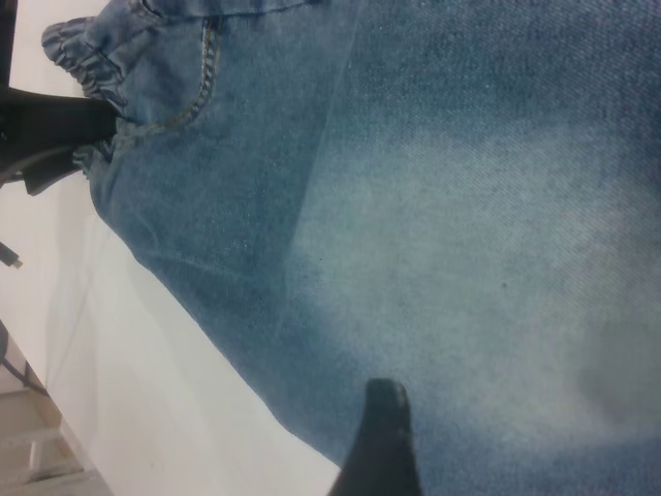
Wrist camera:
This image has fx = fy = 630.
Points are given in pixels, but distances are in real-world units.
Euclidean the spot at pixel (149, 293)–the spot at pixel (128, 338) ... 4.9 cm
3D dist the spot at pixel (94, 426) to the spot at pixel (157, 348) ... 13.5 cm
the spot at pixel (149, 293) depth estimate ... 45.1 cm
